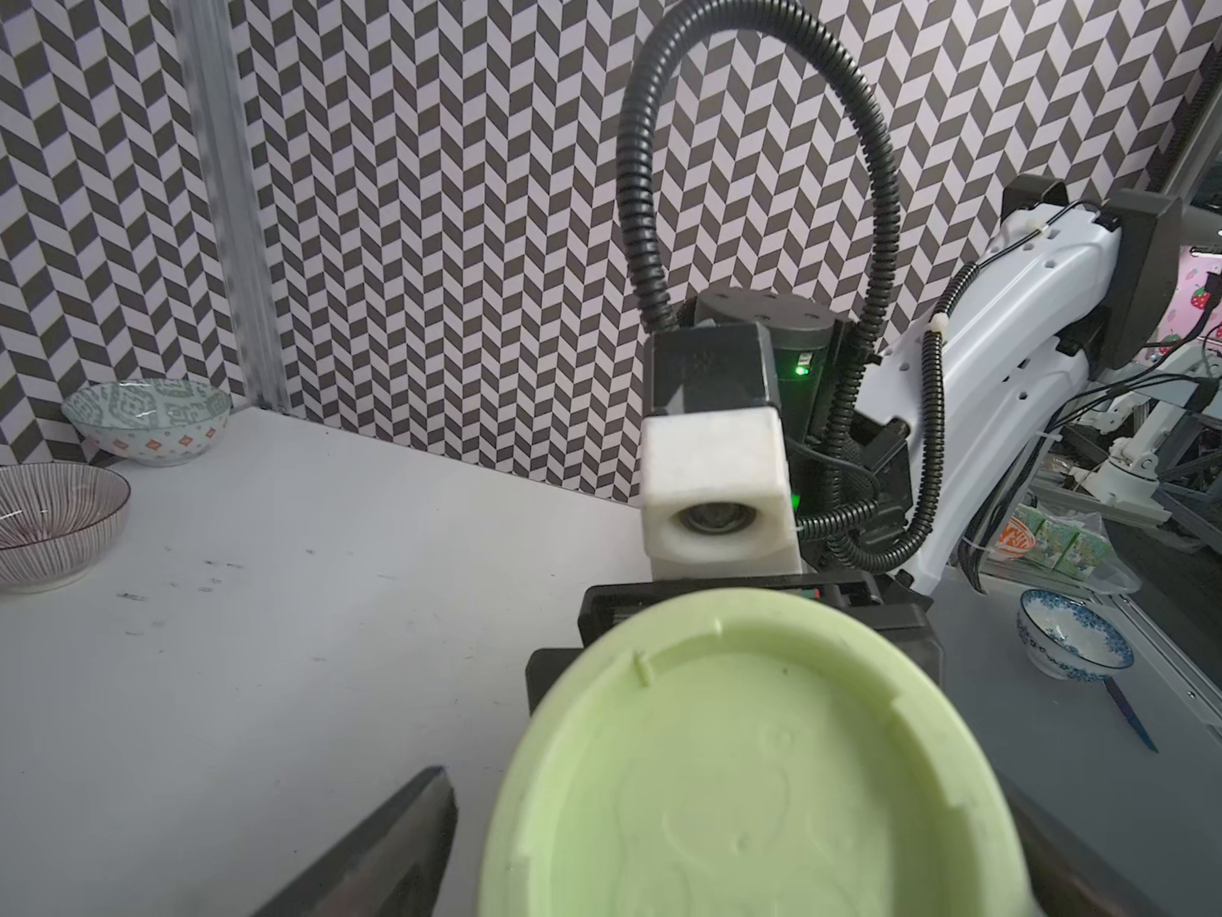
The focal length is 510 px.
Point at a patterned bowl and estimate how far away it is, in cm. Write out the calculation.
Position in the image: (154, 422)
Endpoints: (147, 379), (147, 464)
Apparent size = 464 − 379 = 85 px
Real size ≈ 8.9 cm
Distance = focal length × real size ÷ apparent size = 510 × 8.9 ÷ 85 = 53.4 cm
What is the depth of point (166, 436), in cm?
49.9
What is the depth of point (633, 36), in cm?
51.5
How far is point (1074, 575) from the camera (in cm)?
77.3
